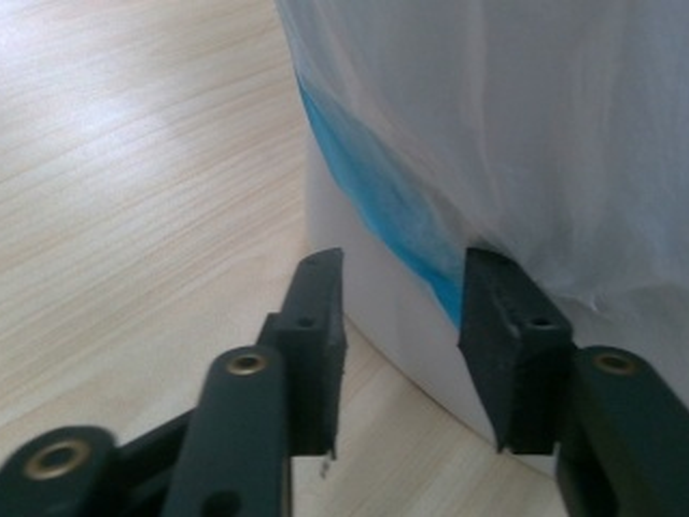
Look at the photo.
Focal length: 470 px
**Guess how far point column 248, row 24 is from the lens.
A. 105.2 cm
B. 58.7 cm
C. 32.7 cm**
C

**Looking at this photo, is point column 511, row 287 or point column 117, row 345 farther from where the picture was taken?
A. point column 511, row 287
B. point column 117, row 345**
B

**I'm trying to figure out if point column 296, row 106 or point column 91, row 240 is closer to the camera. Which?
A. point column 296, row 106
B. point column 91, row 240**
B

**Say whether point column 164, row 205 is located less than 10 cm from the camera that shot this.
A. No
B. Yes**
A

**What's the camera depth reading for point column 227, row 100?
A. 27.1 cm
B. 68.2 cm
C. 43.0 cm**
A

